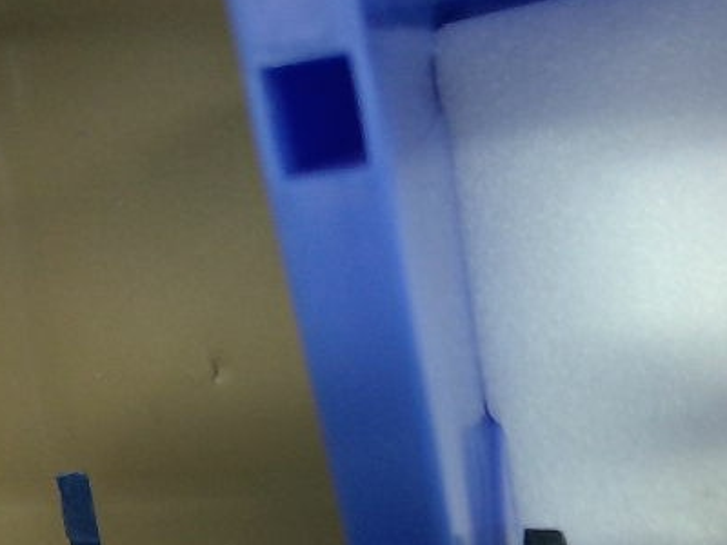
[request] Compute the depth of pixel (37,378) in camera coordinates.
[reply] The camera is 23.2 centimeters from pixel (37,378).
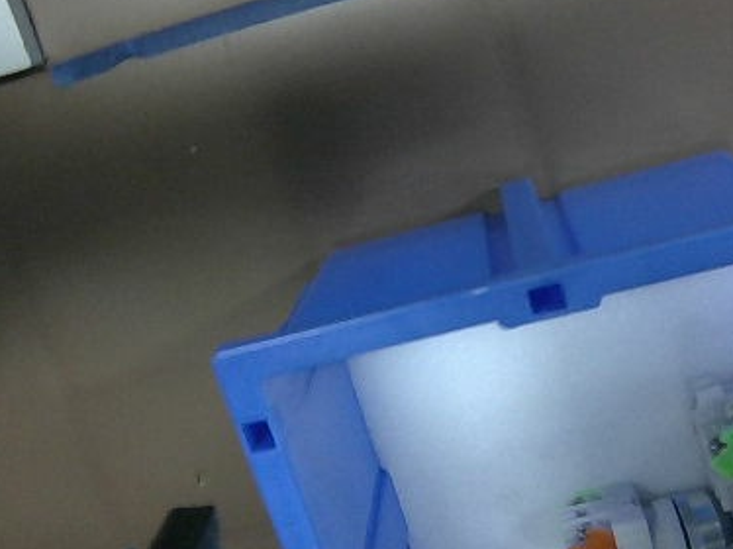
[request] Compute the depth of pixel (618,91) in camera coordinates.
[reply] The camera is 36.4 centimeters from pixel (618,91).
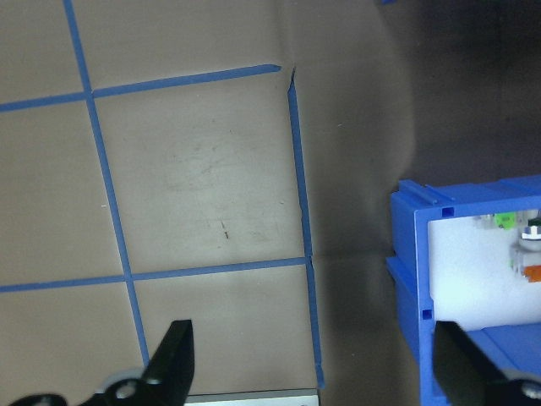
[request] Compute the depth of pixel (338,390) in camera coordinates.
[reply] The camera is 52.0 centimeters from pixel (338,390).
